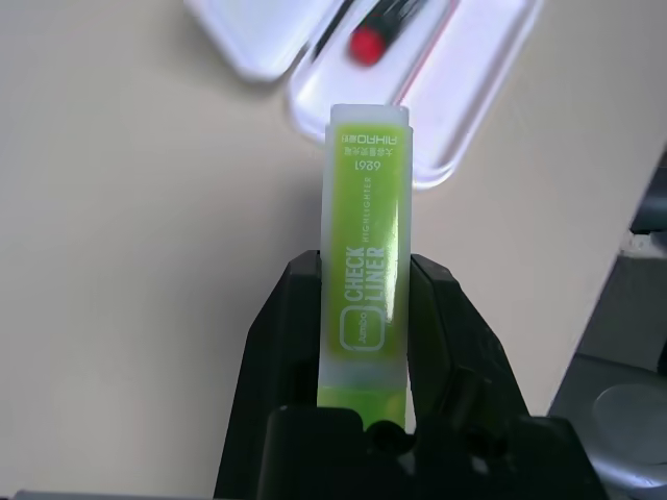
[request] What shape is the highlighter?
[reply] Long, flat and roughly rectangular.
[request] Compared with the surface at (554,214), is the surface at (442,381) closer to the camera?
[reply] Yep
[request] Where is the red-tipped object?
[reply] The red-tipped object is in the open white case.
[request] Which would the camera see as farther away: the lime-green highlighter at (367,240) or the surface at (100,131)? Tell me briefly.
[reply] The surface at (100,131) is the farther one.
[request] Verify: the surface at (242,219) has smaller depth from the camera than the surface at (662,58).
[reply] Yep
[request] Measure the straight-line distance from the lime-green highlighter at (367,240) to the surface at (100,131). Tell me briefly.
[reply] Looks like 15.7 cm.
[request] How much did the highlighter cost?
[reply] The photo can't show that.
